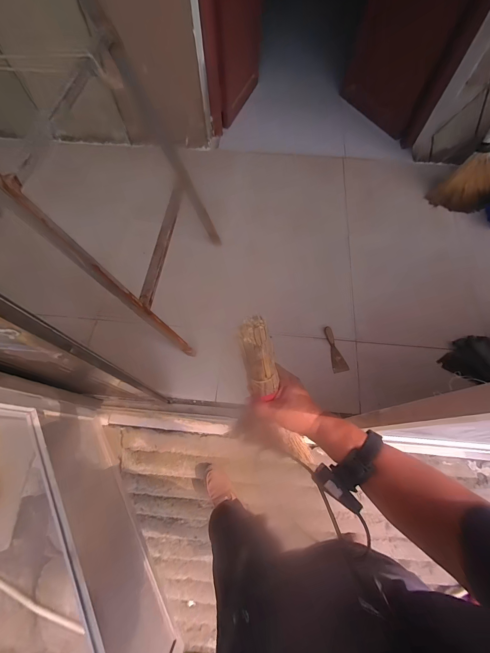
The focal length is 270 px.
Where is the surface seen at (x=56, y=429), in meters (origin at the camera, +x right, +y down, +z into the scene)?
(-0.595, 0.324, 0.843)

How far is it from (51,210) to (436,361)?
2208 mm

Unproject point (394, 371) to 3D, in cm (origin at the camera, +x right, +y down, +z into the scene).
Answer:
(63.1, 18.9, 112.9)

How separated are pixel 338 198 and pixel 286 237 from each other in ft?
1.371

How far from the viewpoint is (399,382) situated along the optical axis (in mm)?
1111

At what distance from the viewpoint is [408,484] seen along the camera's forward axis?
34.2cm

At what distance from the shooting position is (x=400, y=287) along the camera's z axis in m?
1.438

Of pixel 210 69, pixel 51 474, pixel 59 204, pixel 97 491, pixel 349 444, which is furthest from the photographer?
pixel 59 204

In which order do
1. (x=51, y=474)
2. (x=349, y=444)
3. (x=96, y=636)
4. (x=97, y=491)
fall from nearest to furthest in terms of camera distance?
(x=349, y=444) < (x=96, y=636) < (x=51, y=474) < (x=97, y=491)

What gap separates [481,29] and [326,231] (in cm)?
102.4

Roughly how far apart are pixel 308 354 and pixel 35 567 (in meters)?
1.426

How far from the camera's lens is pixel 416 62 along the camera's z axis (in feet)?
4.662

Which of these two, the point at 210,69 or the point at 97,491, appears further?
the point at 210,69

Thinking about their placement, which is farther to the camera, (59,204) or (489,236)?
(59,204)

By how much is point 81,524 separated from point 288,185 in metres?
1.983

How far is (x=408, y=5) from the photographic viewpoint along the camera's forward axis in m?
1.371

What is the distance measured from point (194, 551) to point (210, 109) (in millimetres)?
2158

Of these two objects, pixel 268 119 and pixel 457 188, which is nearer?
pixel 457 188

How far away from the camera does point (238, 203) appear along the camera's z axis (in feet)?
6.334

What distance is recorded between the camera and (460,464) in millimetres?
1025

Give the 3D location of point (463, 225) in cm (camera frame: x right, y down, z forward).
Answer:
(113.9, -52.5, 139.5)

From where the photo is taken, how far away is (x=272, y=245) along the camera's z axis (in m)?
1.947

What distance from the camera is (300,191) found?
174.7 cm
